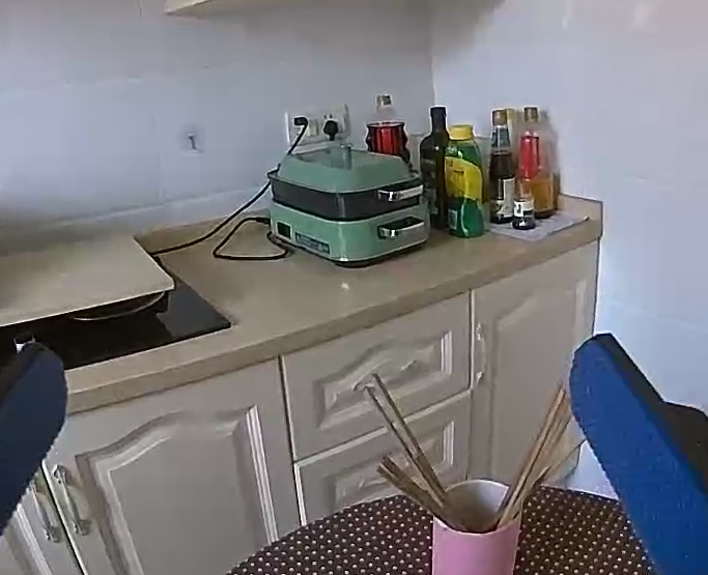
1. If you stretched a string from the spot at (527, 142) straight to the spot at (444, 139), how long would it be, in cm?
19.9 centimetres
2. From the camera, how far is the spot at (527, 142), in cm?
137.6 centimetres
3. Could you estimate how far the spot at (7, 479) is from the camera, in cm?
9.3 centimetres
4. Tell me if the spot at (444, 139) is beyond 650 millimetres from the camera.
yes
